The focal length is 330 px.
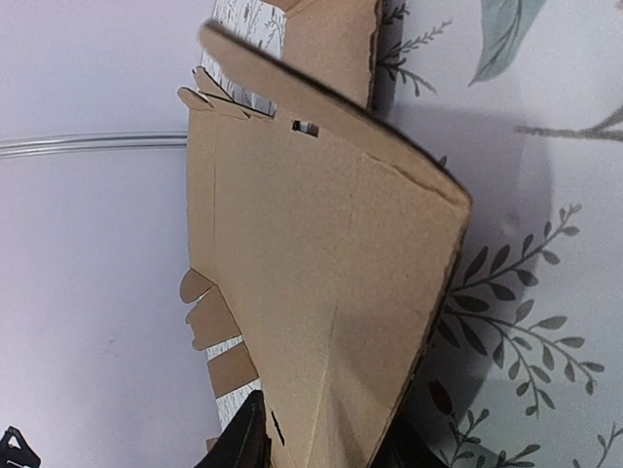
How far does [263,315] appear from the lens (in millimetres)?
192

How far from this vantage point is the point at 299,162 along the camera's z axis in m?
0.127

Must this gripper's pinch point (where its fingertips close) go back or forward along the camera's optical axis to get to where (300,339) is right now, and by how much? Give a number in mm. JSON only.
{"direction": "forward", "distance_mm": 41}

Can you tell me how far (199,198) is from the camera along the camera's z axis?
12.46 inches

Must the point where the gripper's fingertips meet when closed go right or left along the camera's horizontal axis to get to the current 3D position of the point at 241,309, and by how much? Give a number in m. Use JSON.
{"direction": "left", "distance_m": 0.057}

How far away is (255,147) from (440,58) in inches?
5.42

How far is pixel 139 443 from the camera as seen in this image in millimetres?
532

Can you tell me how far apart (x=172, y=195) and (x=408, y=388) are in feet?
2.370

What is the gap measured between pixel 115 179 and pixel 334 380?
0.728m

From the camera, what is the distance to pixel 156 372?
0.591 m

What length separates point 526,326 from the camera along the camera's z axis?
0.051 metres

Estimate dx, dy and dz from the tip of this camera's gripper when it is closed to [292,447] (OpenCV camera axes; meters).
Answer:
(-0.013, 0.067, 0.066)

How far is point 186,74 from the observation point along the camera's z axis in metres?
0.516

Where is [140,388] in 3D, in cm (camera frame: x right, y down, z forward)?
(-35.5, 32.1, 56.9)

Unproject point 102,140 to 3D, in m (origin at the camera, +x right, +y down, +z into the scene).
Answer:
(-0.479, -0.207, 0.633)

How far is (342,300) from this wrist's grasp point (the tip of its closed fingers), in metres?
0.033

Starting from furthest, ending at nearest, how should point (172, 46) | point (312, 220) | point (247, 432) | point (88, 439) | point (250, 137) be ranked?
point (88, 439)
point (172, 46)
point (250, 137)
point (312, 220)
point (247, 432)

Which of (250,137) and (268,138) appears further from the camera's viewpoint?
(250,137)

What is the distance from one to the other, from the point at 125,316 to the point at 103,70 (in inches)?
18.71

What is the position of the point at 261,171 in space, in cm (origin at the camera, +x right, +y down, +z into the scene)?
(-2.8, -3.3, 17.7)

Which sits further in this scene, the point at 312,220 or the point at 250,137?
the point at 250,137

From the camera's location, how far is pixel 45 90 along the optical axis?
16.99 inches

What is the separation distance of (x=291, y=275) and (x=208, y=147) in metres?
0.197

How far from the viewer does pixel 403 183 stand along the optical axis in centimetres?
7.0

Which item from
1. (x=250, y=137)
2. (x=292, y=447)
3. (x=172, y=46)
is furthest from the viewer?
(x=172, y=46)

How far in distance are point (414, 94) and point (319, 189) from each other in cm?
4.8
